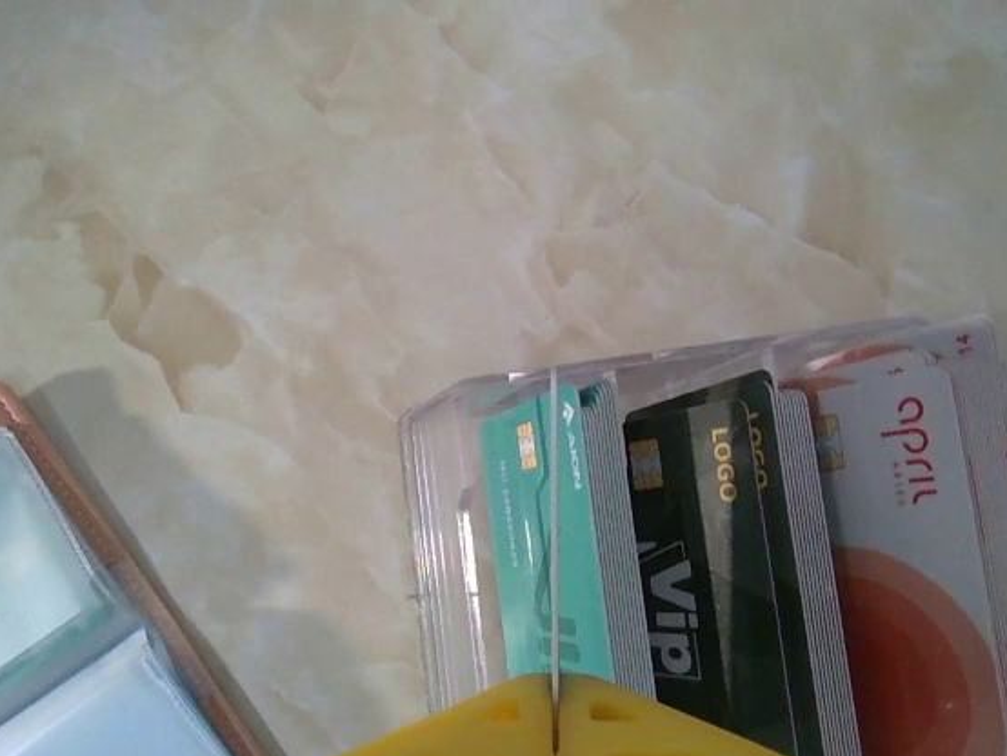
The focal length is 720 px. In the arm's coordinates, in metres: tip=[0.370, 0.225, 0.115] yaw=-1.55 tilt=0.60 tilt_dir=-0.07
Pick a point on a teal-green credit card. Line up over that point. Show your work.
Teal-green credit card: at (515, 437)
Where the gripper would land: (525, 640)
Offset right in the image ≈ -0.003 m
Offset up in the image ≈ 0.049 m
Image right, in the arm's axes = (cos(yaw), sin(yaw)) = (cos(-1.55), sin(-1.55)) = (0.021, -1.000)
Image up, in the arm's axes = (-sin(yaw), cos(yaw)) = (1.000, 0.021)
Move = offset right × image right + offset up × image up = -0.003 × (0.021, -1.000) + 0.049 × (1.000, 0.021) = (0.049, 0.004) m
Target = tip + move = (0.370, 0.225) + (0.049, 0.004) = (0.419, 0.229) m
Length of the move = √(0.049² + 0.004²) = 0.049 m
Lined up already (within 0.02 m)? 0.049 ≥ 0.02, so no
